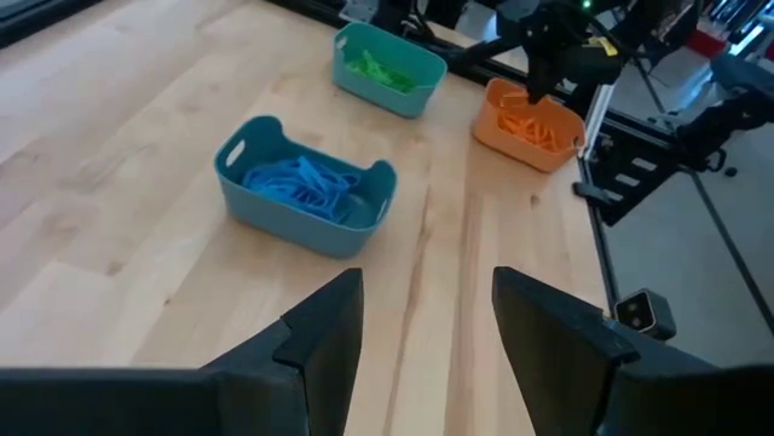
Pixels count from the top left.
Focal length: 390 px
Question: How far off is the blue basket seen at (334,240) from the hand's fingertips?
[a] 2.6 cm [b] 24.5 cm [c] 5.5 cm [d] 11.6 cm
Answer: [b]

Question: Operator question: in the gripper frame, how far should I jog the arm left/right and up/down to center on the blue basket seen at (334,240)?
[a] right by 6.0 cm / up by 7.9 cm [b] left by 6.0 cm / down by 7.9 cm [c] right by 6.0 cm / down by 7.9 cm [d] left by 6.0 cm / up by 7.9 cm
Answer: [b]

